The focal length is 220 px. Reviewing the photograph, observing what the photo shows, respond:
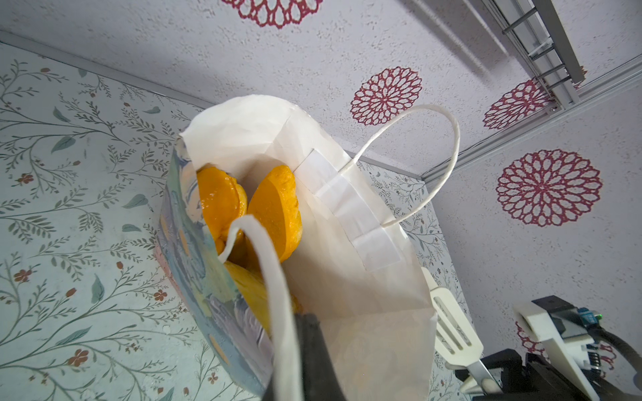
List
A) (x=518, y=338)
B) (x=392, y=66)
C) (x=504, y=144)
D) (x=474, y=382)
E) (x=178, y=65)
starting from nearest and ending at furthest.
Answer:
(x=474, y=382) → (x=178, y=65) → (x=392, y=66) → (x=518, y=338) → (x=504, y=144)

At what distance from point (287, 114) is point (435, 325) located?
0.203 meters

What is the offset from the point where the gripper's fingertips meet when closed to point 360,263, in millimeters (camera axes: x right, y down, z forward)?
(60, 13, 141)

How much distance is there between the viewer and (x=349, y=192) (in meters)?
0.215

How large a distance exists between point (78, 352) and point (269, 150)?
0.302 m

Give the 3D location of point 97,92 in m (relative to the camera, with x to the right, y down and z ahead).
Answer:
(-0.338, -0.164, 0.367)

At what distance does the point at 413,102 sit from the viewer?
23.06 inches

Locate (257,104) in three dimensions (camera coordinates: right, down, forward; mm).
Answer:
(-37, -69, 177)

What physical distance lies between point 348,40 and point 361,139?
0.311 metres

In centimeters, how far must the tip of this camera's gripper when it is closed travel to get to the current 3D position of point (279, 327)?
1.8

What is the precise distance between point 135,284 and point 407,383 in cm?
33.0

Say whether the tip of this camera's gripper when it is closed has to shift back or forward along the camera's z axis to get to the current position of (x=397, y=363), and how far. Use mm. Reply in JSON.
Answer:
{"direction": "forward", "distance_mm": 76}

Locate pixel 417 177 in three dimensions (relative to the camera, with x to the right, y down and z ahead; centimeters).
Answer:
(43.5, -7.5, 86.1)

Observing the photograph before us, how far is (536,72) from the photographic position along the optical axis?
51.4cm

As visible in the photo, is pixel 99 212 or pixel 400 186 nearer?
pixel 99 212

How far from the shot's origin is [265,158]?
24.0 cm

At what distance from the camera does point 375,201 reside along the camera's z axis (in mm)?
206

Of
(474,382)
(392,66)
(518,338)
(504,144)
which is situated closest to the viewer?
(474,382)

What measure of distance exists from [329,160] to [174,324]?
11.54 inches

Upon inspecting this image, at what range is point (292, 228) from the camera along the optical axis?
0.752 feet

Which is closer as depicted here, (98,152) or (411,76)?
(98,152)

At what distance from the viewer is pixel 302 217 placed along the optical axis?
26.2 centimetres

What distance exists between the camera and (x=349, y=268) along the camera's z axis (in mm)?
245

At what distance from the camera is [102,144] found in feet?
1.124

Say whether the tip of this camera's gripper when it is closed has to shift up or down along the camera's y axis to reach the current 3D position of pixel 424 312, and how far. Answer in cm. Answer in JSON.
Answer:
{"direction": "down", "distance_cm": 4.0}

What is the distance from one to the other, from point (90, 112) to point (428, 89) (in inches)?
26.90

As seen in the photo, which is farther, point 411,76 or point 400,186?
point 400,186
